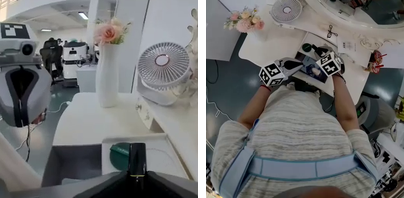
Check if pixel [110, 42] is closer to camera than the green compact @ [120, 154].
No
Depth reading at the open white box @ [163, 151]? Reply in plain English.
It's 5.5 inches away.
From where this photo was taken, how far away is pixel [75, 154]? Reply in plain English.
I'd estimate 7.9 inches.
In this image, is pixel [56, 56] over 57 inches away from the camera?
Yes
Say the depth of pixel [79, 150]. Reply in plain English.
Looks like 7.7 inches.
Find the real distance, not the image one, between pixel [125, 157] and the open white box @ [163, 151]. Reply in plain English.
3.2 inches
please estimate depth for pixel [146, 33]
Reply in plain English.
Close to 29.6 inches.
